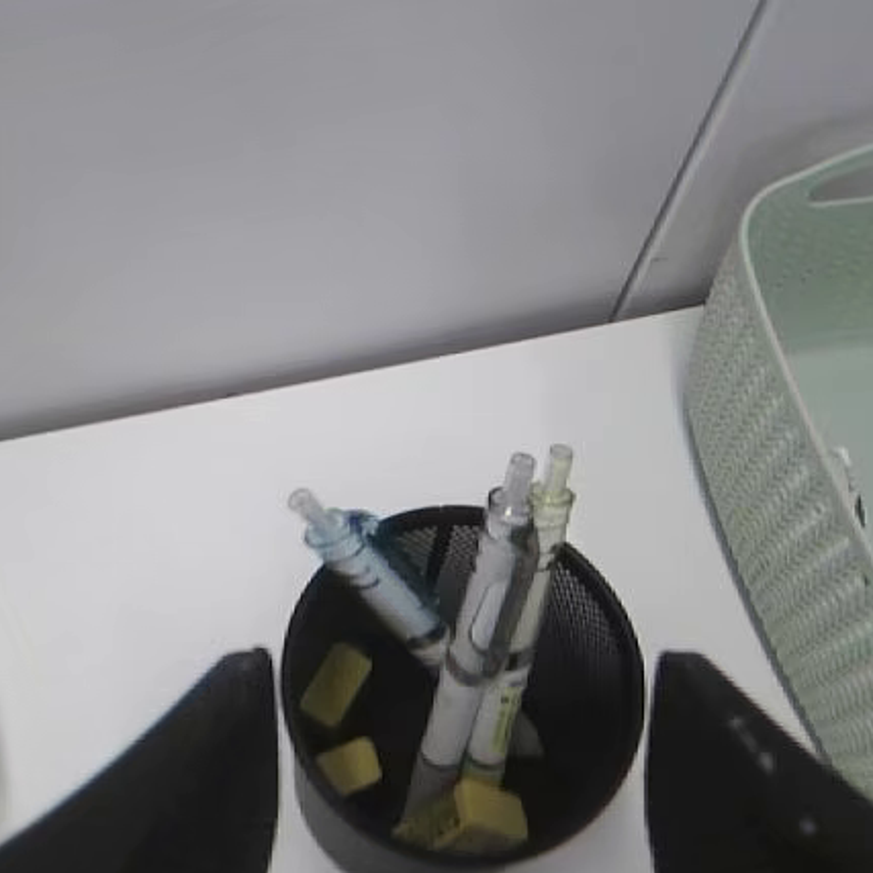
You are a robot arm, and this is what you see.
By how much, and which way, is the eraser at (338, 683) off to the side of the gripper? No need to be exact. Reply in plain English.
The left-right offset of the eraser at (338, 683) with respect to the end effector is 3 cm to the left.
Which side of the fingers is the pen holder at (583, 704) on, and how far over? No need to be exact. Reply in plain English.
The off-center distance of the pen holder at (583, 704) from the gripper centerline is 3 cm to the right.
How far in front of the tool tip does the pen holder at (583, 704) sit along the approach axis, ignoring sideways offset? No need to be exact. Reply in plain English.
To be level with the pen holder at (583, 704), the gripper must still advance 12 cm.
